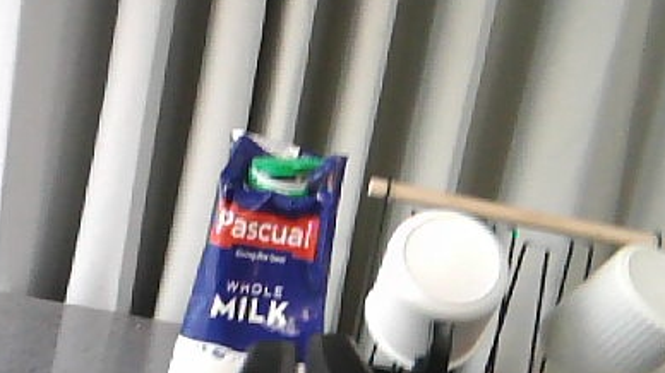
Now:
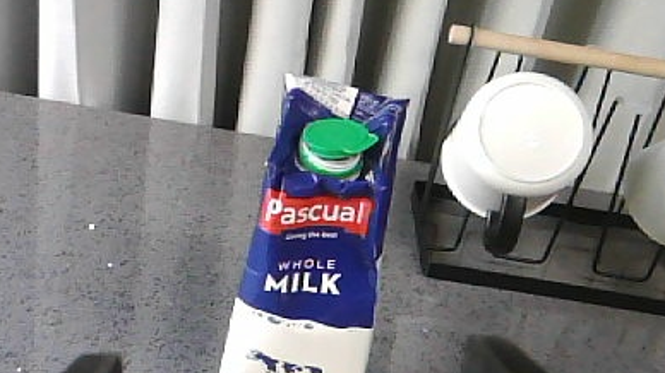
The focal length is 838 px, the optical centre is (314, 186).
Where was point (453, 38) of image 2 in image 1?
[372, 191]
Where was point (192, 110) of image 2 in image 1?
[110, 298]
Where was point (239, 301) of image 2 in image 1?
[180, 338]
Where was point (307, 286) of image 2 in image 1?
[254, 315]
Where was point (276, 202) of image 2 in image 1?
[228, 213]
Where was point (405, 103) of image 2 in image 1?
[343, 161]
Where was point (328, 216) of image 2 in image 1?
[276, 238]
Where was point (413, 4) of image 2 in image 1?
hidden
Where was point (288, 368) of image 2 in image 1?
out of view
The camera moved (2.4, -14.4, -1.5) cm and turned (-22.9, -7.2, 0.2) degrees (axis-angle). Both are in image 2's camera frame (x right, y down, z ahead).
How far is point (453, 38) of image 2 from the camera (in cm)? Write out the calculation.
In image 1: (372, 191)
Lens distortion: small
With the camera's turn undone = (372, 191) rotated by (22.9, 7.2, -0.2) degrees = (490, -166)
Disparity in y = -166 - 38 = -204 px
Pixels from centre = -166 - 186 = -352 px
Depth = (focal length × move down - pixels from centre × move ahead) / disparity = (838 × (-14.4) - (-352) × (-1.5)) / (-204) = (-12067.2 - 528) / (-204) = -12595.2 / (-204) = 61.7 cm
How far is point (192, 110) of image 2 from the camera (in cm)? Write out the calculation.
In image 1: (110, 298)
Lens distortion: small
With the camera's turn undone = (110, 298) rotated by (22.9, 7.2, -0.2) degrees = (216, -42)
Disparity in y = -42 - 110 = -152 px
Pixels from centre = -42 - 186 = -228 px
Depth = (focal length × move down - pixels from centre × move ahead) / disparity = (838 × (-14.4) - (-228) × (-1.5)) / (-152) = (-12067.2 - 342) / (-152) = -12409.2 / (-152) = 81.6 cm
